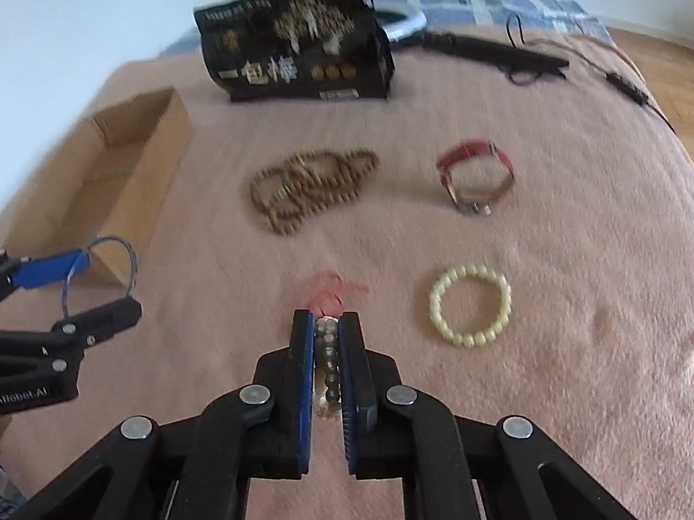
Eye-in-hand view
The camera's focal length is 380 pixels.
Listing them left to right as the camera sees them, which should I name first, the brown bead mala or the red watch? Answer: The brown bead mala.
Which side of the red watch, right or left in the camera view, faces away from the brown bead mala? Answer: Right.
